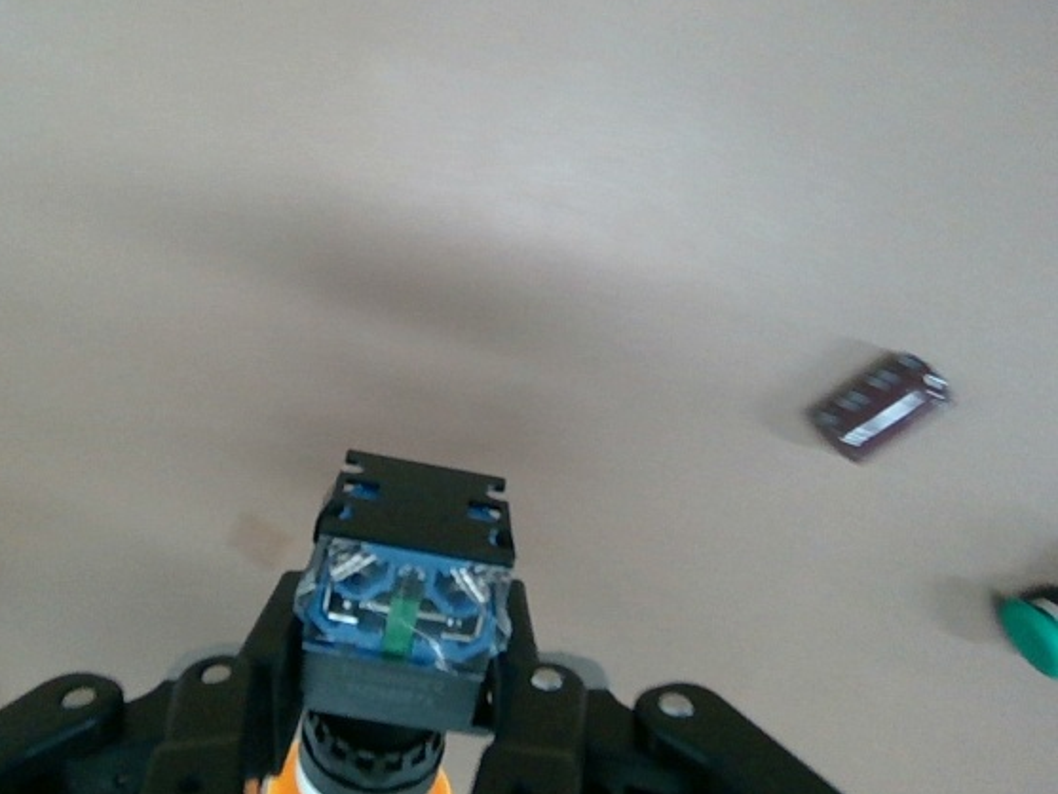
- Figure out the length of the dark chip. [centimeters] A rough figure will do. Just the number.
= 6
- Does the dark chip surpass 7.8 cm in width?
= no
- Give me the depth of the dark chip. [centimeters] A rough figure will do. Just the number.
= 33
